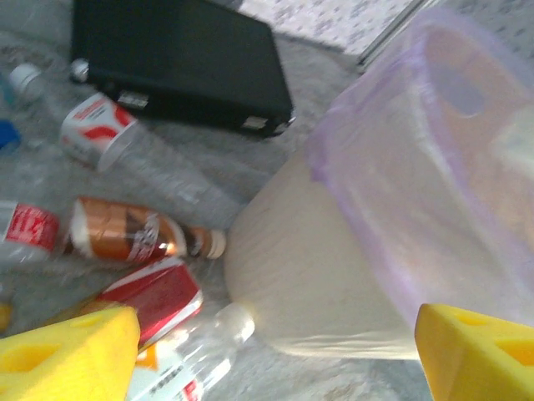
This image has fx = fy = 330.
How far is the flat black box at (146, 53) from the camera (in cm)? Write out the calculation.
True span ≈ 29.0 cm
Edges: (70, 40), (284, 77)
Span in pixels = √((284 − 70)² + (77 − 40)²) = 217 px
Depth = focal length × true span / span in pixels = 330 × 29.0 / 217 = 44.1 cm
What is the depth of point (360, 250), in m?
0.208
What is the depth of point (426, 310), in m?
0.087
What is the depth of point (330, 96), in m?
0.688
